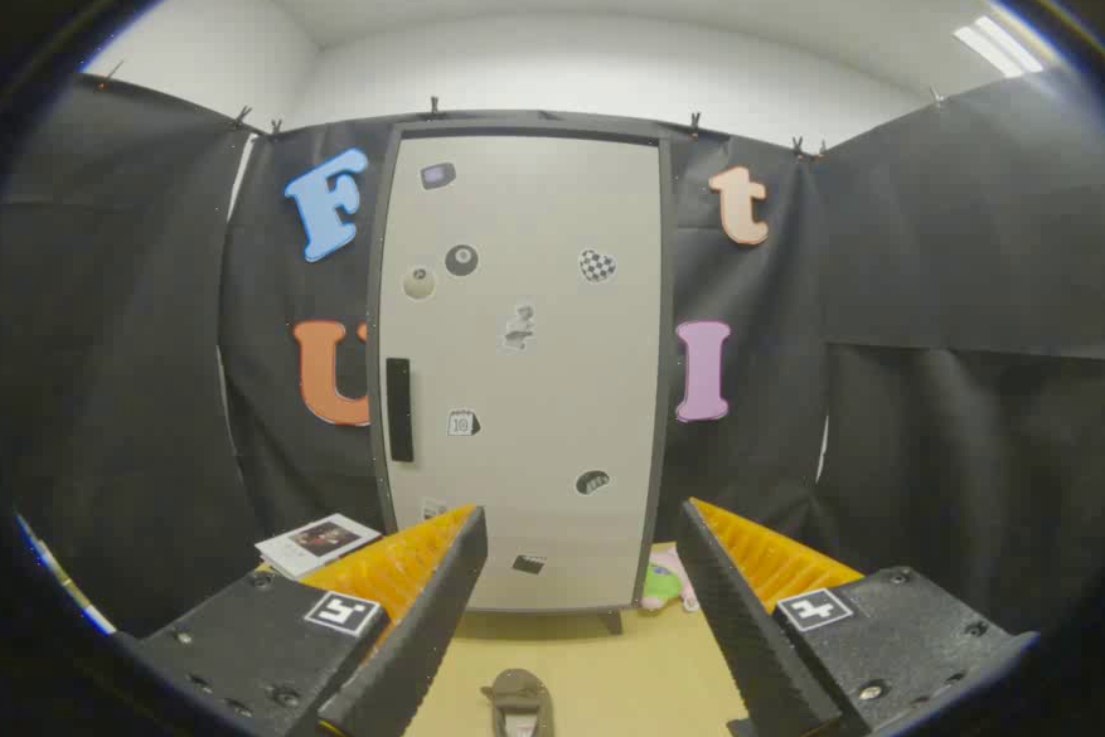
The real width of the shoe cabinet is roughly 35.9 cm.
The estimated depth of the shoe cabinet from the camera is 51.1 cm.
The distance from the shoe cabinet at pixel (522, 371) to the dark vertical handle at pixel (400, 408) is 16.6 cm.
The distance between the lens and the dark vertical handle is 49.0 cm.
